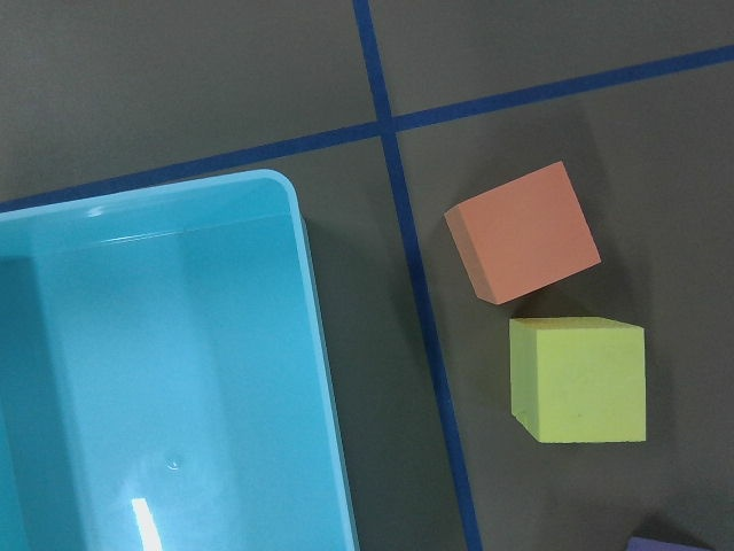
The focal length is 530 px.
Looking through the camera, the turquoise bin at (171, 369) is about 361 millimetres away.
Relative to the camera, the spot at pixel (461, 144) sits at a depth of 355 millimetres.
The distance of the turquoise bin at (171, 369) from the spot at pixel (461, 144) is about 247 millimetres.
